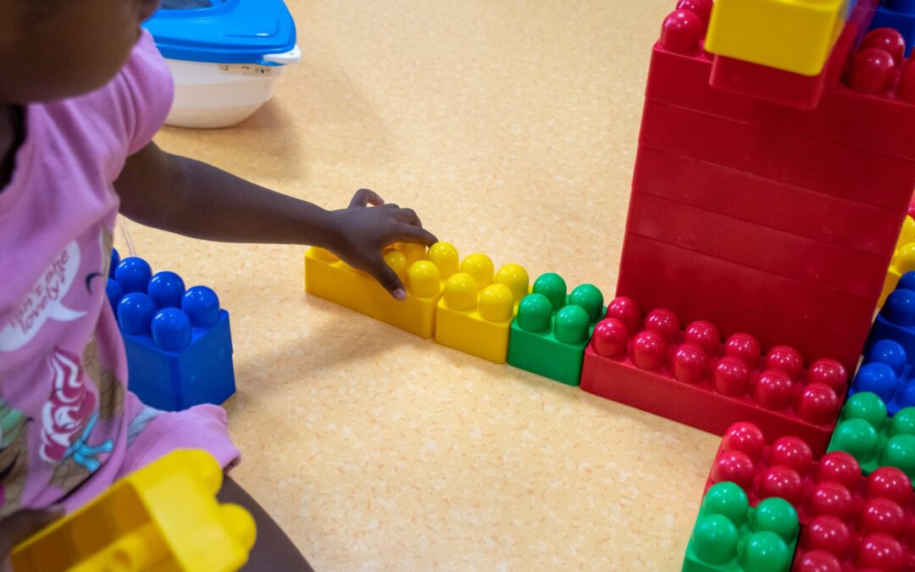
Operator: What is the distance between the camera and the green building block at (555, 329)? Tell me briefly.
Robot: I'd estimate 1.189 metres.
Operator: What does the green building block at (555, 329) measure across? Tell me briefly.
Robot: It measures about 0.057 metres.
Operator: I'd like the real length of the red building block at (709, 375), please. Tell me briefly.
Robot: Around 0.189 metres long.
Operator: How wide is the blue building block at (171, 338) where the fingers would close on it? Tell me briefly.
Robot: I'd estimate 0.078 metres.
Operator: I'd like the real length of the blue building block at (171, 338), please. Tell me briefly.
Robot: I'd put the blue building block at (171, 338) at 0.127 metres.
